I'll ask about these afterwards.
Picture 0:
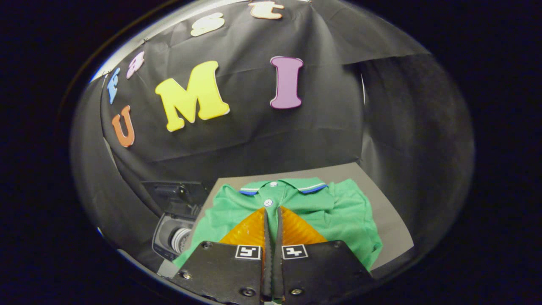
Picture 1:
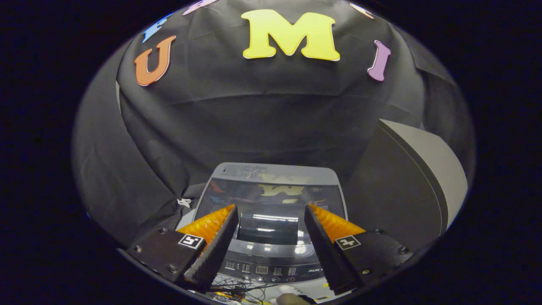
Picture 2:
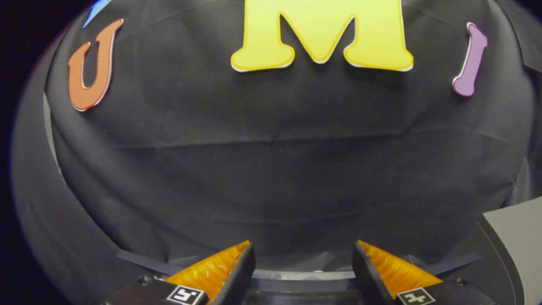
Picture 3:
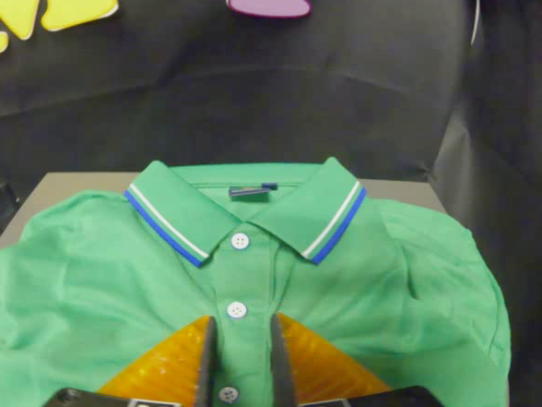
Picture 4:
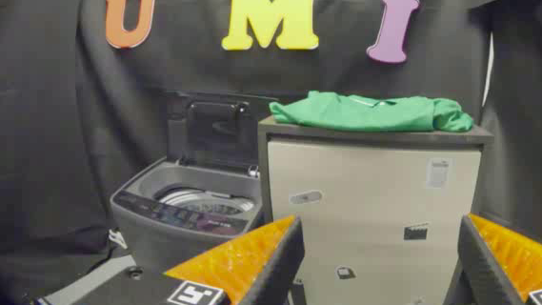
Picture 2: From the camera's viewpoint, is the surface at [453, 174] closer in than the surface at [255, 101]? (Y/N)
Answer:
N
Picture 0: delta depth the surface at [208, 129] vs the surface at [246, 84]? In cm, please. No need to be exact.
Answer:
It's 9 cm farther away.
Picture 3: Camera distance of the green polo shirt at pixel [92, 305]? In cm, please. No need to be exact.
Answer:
Estimated at 12 cm.
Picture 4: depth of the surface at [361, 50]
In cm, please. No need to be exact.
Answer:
It's roughly 100 cm from the lens.
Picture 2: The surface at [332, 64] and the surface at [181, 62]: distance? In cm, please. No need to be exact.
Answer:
Looks like 32 cm.
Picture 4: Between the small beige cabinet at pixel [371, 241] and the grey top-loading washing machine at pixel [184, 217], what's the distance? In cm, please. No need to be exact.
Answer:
Straight line: 42 cm.
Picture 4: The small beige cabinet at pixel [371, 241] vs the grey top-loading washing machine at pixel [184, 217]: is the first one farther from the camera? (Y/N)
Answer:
N
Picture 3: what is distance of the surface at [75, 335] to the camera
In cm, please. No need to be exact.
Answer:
I'd estimate 10 cm.
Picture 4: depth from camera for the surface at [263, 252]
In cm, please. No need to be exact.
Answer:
The camera is 13 cm from the surface at [263, 252].
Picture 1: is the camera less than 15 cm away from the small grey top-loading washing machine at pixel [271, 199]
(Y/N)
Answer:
N
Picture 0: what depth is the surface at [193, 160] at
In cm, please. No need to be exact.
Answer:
It's 67 cm away.
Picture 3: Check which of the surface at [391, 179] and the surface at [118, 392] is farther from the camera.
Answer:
I think the surface at [391, 179].
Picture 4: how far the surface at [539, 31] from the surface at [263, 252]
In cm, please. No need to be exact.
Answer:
~86 cm
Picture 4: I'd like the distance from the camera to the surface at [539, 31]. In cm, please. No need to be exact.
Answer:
That's 50 cm.
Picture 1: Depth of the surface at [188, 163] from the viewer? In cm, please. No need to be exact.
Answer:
Depth: 79 cm.
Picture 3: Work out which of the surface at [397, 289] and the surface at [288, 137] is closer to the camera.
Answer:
Should be the surface at [397, 289].
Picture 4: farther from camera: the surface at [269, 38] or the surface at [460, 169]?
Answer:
The more distant is the surface at [269, 38].
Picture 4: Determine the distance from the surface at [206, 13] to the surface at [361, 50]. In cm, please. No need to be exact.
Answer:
Around 62 cm, point to point.
